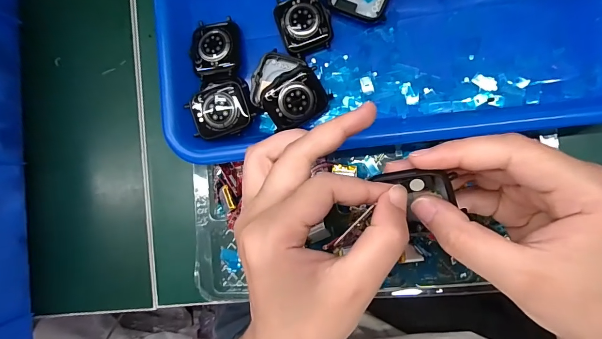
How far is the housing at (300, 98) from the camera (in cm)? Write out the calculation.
Opposite edges: (265, 112), (319, 80)
Actual size ~ 4.4 cm
Apparent size = sqrt((319 - 265)**2 + (112 - 80)**2) = 63 px
Focal length ~ 360 px
Distance = focal length * actual size / apparent size = 360 * 4.4 / 63 = 25.1 cm
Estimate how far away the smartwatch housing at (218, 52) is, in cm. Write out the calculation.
Opposite edges: (228, 17), (228, 76)
Actual size ~ 4.3 cm
Apparent size = 76 - 17 = 59 px
Distance = focal length * actual size / apparent size = 360 * 4.3 / 59 = 26.2 cm
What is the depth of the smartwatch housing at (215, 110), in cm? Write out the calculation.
Opposite edges: (192, 117), (248, 101)
Actual size ~ 4.1 cm
Apparent size = sqrt((248 - 192)**2 + (117 - 101)**2) = 58 px
Distance = focal length * actual size / apparent size = 360 * 4.1 / 58 = 25.4 cm
